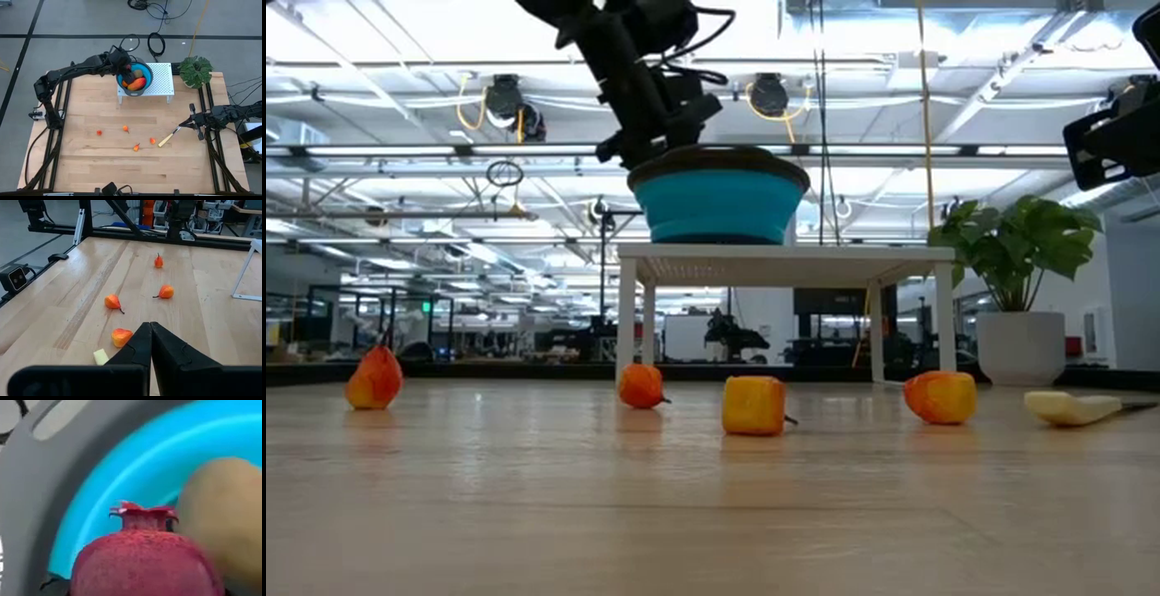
Measured point to point, the surface at (56, 422) and the blue bowl near (86, 457) are 0.8 in apart.
Between the blue bowl near (86, 457) and the surface at (4, 549), the one lying at greater depth is the blue bowl near (86, 457).
The surface at (167, 556) sits 3.5 in from the camera.
As far as I can tell, the surface at (202, 454) is 6.5 in from the camera.
The range from the camera to the surface at (56, 422) is 5.6 in.
